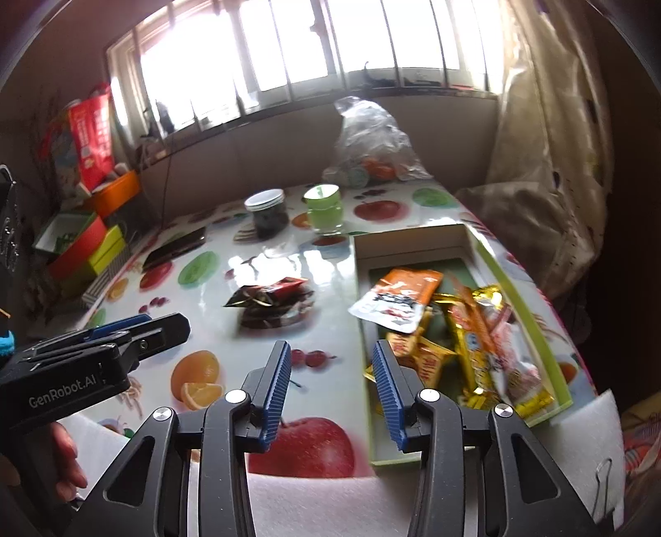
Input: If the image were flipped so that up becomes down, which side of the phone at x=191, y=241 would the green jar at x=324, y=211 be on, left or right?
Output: right
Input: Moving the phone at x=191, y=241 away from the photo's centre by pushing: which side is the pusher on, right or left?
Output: right
